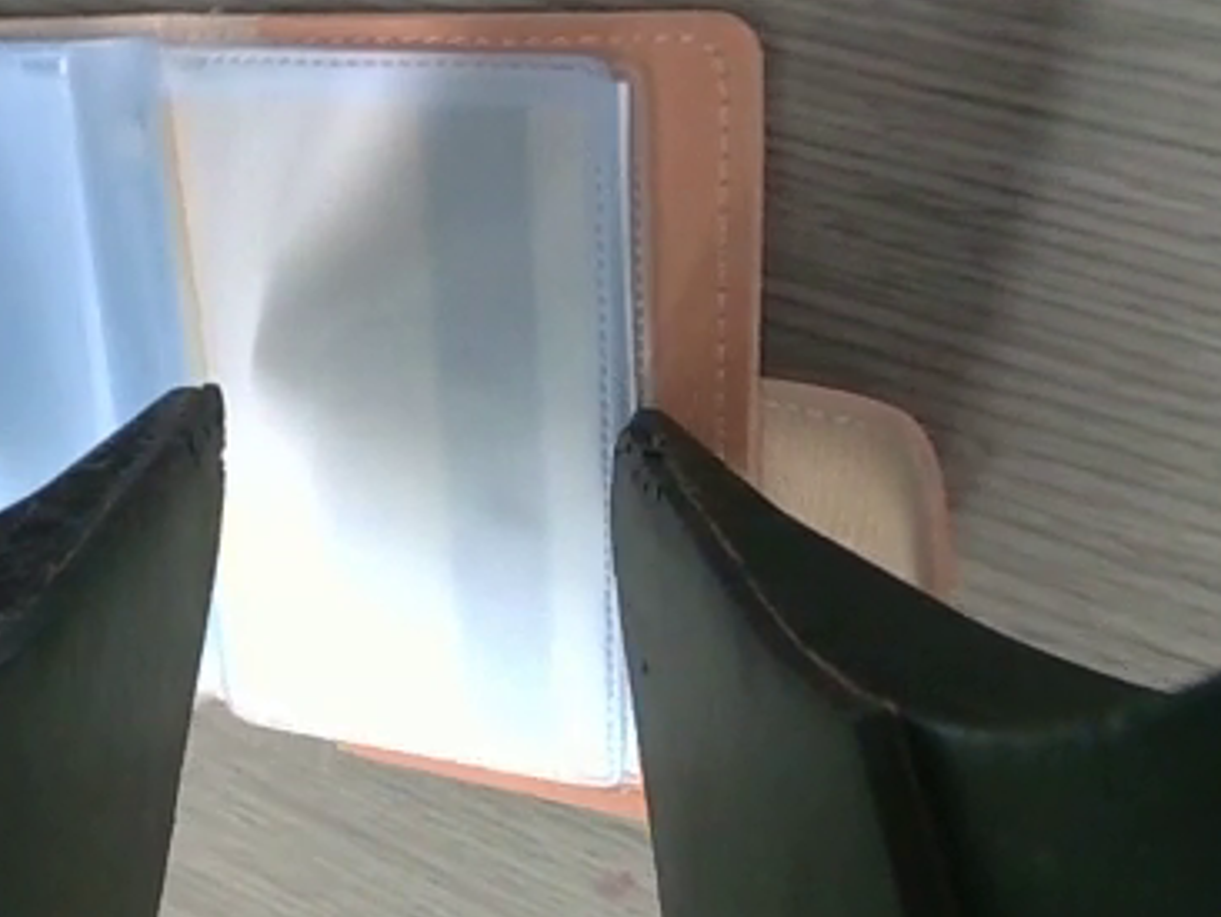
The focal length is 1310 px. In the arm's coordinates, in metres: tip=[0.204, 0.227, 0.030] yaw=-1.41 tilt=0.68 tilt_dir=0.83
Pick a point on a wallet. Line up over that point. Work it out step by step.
Wallet: pixel (442, 238)
Spot straight below the gripper: (444, 397)
Offset right in the image ≈ -0.001 m
Offset up in the image ≈ 0.020 m
Image right, in the arm's axes = (cos(yaw), sin(yaw)) = (cos(-1.41), sin(-1.41)) = (0.160, -0.987)
Image up, in the arm's axes = (-sin(yaw), cos(yaw)) = (0.987, 0.160)
Move = offset right × image right + offset up × image up = -0.001 × (0.160, -0.987) + 0.020 × (0.987, 0.160) = (0.020, 0.004) m
Target = tip + move = (0.204, 0.227) + (0.020, 0.004) = (0.224, 0.231) m
Distance to move = √(0.020² + 0.004²) = 0.02040 m
Already lined up (within 0.02 m)? 0.02040 ≥ 0.02, so no
